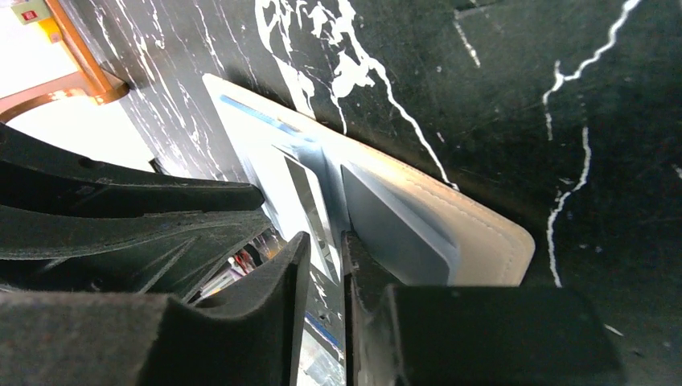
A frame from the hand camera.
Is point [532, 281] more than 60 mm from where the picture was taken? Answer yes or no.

Yes.

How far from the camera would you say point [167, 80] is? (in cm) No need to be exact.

25

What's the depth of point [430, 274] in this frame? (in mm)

113

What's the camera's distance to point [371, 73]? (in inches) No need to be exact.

4

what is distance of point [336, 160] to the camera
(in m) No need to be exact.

0.12

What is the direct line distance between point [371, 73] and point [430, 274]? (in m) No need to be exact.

0.07

